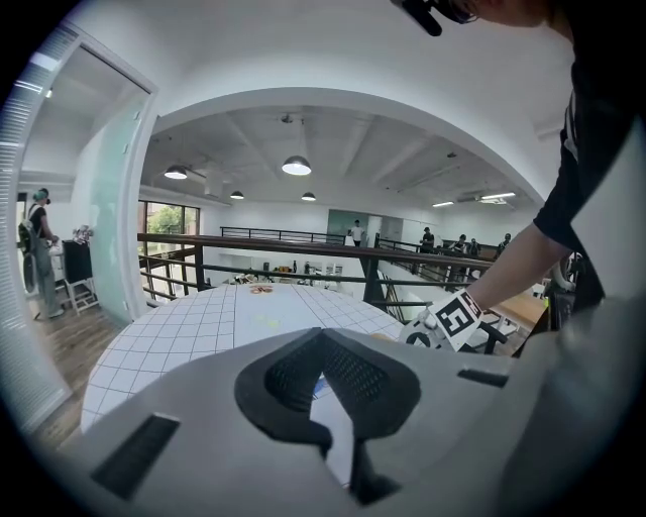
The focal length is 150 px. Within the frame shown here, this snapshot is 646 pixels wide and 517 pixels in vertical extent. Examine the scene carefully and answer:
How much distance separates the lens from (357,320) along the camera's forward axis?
1.742 feet

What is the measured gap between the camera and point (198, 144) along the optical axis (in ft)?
8.837

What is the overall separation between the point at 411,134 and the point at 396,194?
3.116m

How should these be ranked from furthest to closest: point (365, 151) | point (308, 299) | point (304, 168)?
point (365, 151) → point (304, 168) → point (308, 299)

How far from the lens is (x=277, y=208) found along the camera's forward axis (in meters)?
5.571

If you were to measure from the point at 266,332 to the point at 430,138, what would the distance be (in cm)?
435.0

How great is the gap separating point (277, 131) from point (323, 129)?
3.578 ft

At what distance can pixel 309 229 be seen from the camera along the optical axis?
5755 mm

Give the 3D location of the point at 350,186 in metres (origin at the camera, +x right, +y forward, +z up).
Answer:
(1.116, 5.438, 2.634)

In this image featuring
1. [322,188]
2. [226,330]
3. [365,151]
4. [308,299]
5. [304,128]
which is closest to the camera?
[226,330]

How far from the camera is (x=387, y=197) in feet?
18.066

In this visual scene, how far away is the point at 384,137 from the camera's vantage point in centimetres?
287.9

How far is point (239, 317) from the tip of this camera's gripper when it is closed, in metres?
0.484

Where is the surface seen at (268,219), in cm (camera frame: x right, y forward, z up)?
(-203.9, 561.3, 137.6)

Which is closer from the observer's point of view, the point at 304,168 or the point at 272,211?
the point at 304,168

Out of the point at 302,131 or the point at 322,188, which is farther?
the point at 322,188

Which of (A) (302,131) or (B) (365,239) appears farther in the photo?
(B) (365,239)

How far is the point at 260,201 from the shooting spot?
5.465 meters

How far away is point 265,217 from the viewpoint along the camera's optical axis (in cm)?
559.0

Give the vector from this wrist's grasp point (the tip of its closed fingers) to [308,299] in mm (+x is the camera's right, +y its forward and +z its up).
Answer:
(-68, 554, -147)

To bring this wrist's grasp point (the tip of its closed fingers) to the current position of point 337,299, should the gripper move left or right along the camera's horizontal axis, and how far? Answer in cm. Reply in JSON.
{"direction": "right", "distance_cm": 6.7}

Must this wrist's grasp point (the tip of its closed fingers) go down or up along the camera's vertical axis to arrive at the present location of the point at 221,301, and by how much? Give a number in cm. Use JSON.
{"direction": "down", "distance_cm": 13.6}

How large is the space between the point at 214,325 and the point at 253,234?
5.796 meters

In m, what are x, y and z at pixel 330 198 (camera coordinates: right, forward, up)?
(0.342, 5.537, 2.156)

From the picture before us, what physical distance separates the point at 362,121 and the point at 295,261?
4.795m

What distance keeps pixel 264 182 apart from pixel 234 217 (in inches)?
72.57

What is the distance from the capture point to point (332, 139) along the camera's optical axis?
323.4cm
